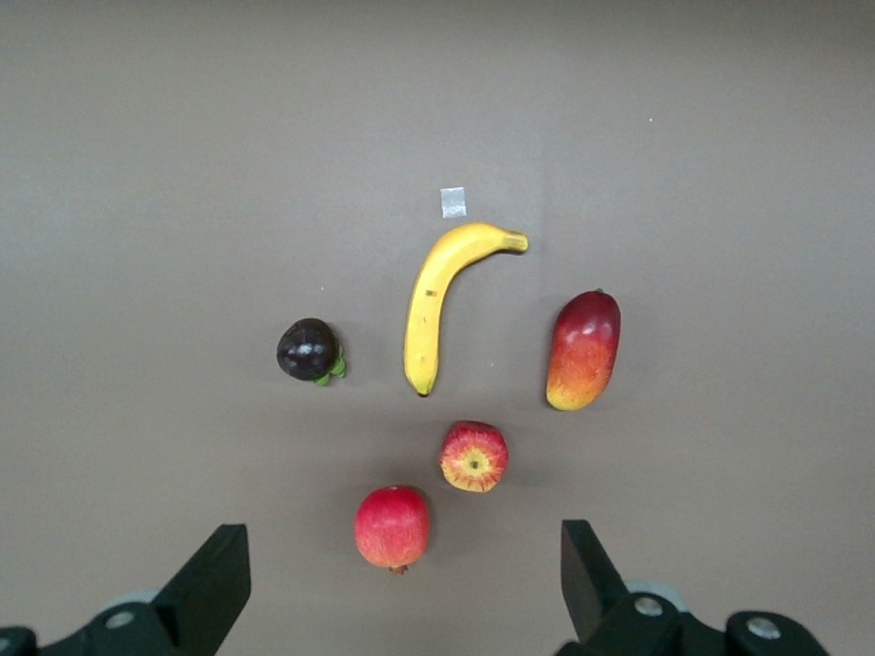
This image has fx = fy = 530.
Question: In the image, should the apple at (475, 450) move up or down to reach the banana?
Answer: up

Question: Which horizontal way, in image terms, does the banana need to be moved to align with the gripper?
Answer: left

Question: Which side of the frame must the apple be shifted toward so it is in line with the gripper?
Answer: left

